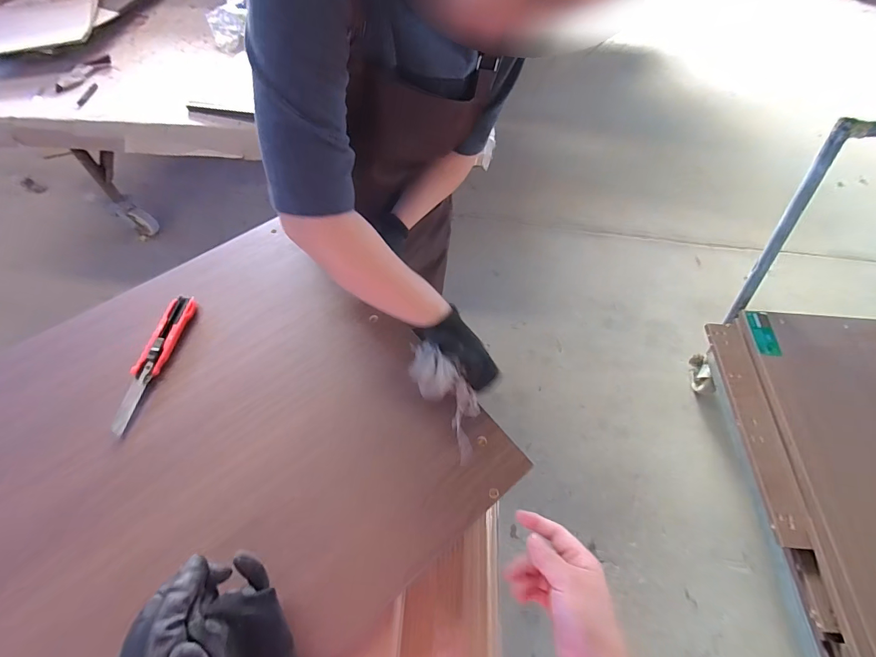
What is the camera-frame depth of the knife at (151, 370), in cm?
55.9
